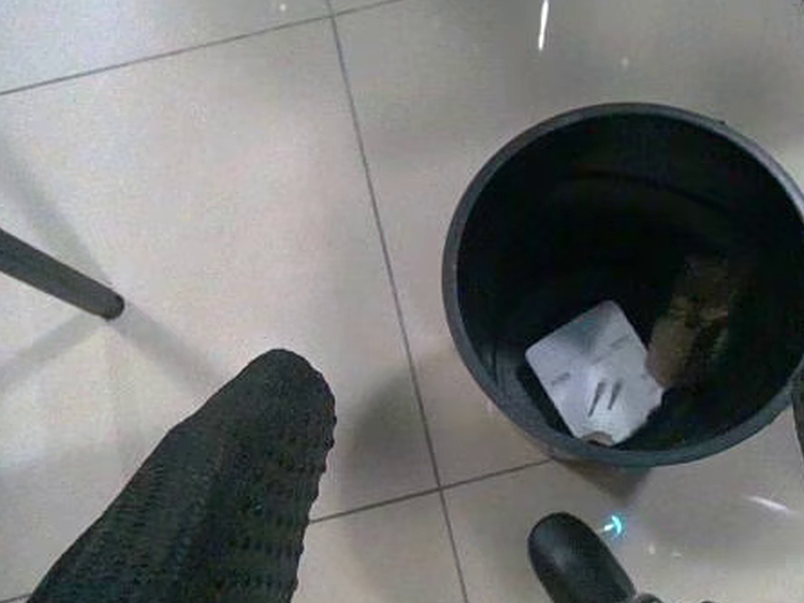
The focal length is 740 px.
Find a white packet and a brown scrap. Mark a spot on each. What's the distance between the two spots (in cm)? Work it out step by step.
White packet: at (598, 370), depth ≈ 68.2 cm
Brown scrap: at (696, 310), depth ≈ 59.7 cm
Difference across the image ≈ 8.6 cm
Depth difference = 68.2 − 59.7 = 8.5 cm
Distance = √(difference across the image² + depth difference²) = √(8.6² + 8.5²) = 12.1 cm
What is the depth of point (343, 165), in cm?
77.3
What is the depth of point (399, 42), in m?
0.816
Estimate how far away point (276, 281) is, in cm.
73.7
